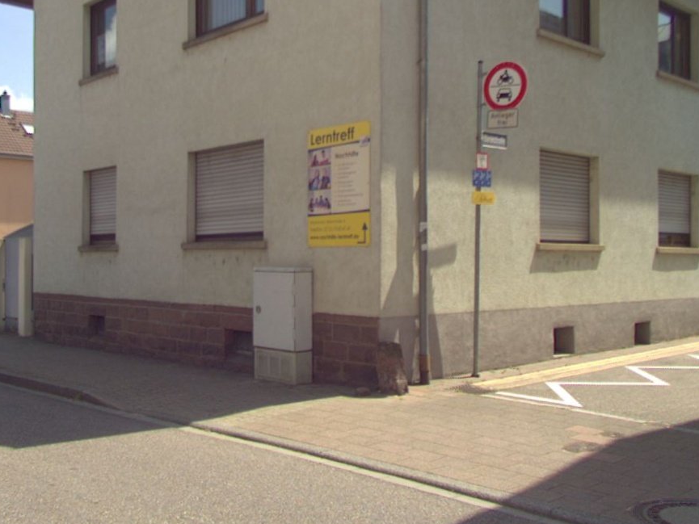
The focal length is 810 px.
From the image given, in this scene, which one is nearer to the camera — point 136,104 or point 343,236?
point 343,236

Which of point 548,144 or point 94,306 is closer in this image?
point 548,144

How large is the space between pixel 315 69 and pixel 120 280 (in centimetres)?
524

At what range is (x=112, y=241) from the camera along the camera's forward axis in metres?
13.5

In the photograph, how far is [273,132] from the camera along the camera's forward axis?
10336 millimetres

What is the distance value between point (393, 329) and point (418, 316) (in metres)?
0.46

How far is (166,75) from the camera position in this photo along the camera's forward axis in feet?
39.4

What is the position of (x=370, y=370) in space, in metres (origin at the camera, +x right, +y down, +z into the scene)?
(0.21, 1.18, 9.22)

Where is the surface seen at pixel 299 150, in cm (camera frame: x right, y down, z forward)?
(-64, -134, 1000)

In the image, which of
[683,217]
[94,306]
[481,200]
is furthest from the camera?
[683,217]

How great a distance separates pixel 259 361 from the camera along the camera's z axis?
10.3 metres

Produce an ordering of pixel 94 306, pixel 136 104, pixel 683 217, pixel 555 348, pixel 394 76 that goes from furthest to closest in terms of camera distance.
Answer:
pixel 683 217 → pixel 94 306 → pixel 136 104 → pixel 555 348 → pixel 394 76

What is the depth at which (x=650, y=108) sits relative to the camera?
14023 millimetres

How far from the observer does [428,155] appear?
9462 millimetres

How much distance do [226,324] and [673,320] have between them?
7.95 metres

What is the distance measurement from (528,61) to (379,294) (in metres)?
3.20

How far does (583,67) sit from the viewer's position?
12.4 meters

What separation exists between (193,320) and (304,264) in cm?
241

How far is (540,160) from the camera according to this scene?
453 inches

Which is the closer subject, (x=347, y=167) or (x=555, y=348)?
(x=347, y=167)

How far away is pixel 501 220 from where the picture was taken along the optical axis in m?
10.7

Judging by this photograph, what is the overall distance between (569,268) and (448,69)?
3.67 metres

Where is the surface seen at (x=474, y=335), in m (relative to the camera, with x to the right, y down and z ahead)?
(1.51, 0.88, 10.31)
